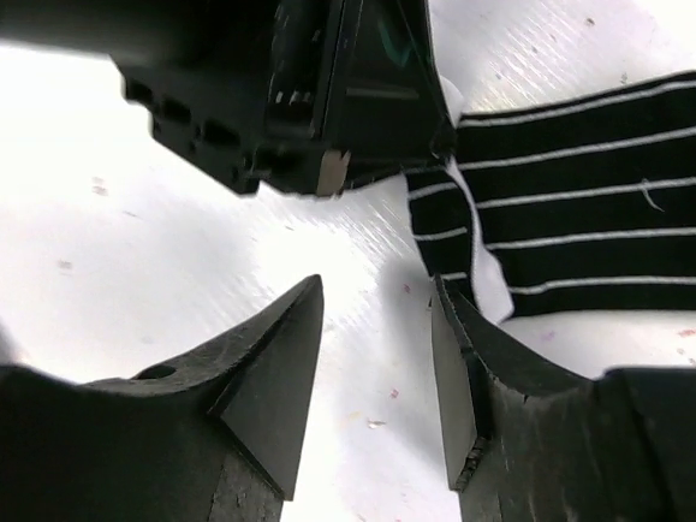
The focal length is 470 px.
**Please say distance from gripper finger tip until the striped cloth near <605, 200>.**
9.6 centimetres

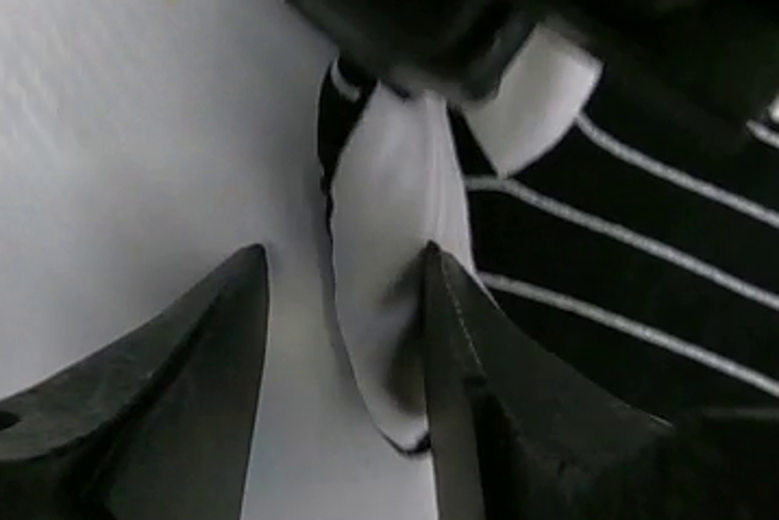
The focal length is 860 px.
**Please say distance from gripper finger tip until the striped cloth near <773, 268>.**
9.9 centimetres

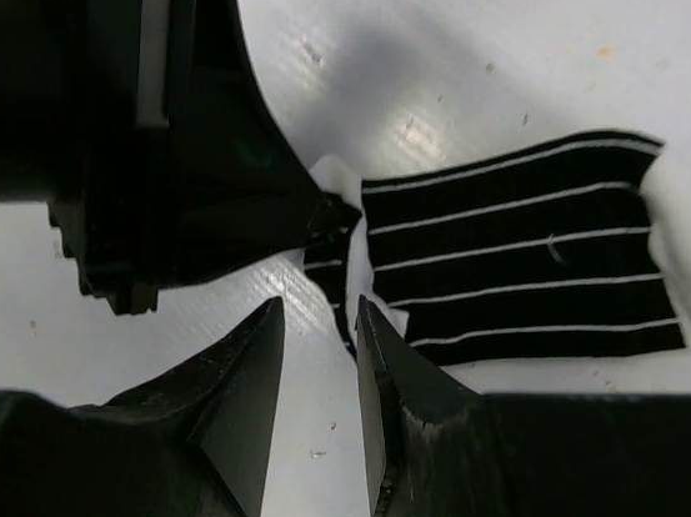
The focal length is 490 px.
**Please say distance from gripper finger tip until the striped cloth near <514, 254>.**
8.9 centimetres

